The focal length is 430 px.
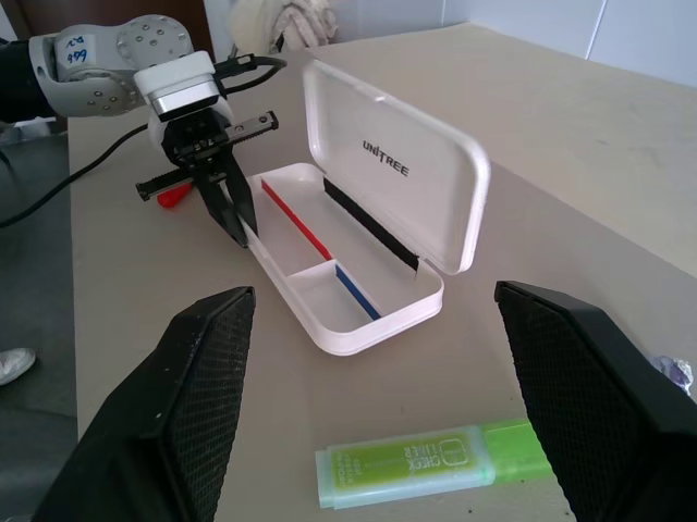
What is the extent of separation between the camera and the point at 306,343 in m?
0.246

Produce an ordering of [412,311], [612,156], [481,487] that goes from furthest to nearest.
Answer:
[612,156], [412,311], [481,487]

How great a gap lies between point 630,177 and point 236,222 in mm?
339

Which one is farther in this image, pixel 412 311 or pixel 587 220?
pixel 587 220

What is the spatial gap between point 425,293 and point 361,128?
115mm

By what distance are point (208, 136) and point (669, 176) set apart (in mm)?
391

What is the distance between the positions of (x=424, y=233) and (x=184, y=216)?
0.192m

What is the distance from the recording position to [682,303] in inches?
10.32

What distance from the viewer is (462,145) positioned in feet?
0.673

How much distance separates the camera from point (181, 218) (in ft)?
1.108

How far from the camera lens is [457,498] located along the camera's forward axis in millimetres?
180

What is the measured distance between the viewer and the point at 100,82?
305 mm

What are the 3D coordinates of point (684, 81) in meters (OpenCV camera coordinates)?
(0.439, -0.232, 0.545)

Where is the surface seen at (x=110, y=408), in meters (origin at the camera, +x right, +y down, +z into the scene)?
(-0.033, 0.021, 0.060)

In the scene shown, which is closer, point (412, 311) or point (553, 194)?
point (412, 311)

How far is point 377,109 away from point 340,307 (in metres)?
0.122

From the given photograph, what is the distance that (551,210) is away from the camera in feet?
1.113

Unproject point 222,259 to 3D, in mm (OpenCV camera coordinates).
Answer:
(-84, -1, 301)

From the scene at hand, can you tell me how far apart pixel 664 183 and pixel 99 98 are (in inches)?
18.34

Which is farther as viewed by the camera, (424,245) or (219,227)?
(219,227)

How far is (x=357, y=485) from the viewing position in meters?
0.180

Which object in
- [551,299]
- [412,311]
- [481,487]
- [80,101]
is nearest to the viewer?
[551,299]

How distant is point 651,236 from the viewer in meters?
0.313
